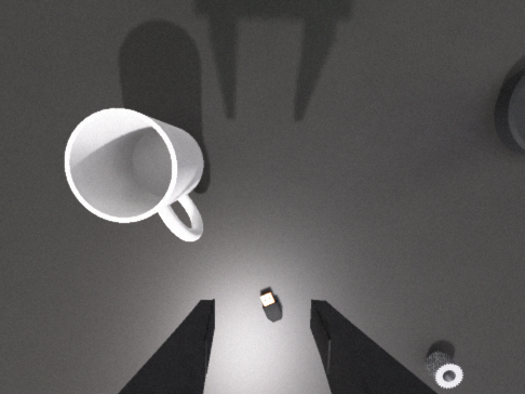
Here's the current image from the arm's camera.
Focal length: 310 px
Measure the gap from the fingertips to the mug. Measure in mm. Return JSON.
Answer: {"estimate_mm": 211}
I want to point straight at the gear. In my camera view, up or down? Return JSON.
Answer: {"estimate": "down"}
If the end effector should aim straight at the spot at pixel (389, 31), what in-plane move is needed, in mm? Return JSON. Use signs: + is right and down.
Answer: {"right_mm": 126, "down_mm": -196}
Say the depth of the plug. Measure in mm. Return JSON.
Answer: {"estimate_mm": 330}
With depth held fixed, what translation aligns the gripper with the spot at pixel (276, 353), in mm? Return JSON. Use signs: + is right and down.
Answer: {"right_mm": 24, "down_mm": 136}
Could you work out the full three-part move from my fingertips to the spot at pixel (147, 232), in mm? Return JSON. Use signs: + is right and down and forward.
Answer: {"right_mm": -113, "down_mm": -2, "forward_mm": 161}
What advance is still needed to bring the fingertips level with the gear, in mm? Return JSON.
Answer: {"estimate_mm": 131}
